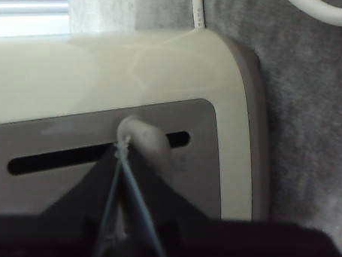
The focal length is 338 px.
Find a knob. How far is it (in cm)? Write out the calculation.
Position in the image: (141, 133)
Edge pixels: (122, 119), (172, 164)
Span in pixels = sqrt((172 - 122)^2 + (164 - 119)^2) = 67 px
Physical span: about 3.1 cm
Distance from the camera = focal length * physical span / span in pixels = 338 * 3.1 / 67 = 15.6 cm
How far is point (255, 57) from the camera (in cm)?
20.4
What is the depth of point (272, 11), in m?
0.191
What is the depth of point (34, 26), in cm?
168.9
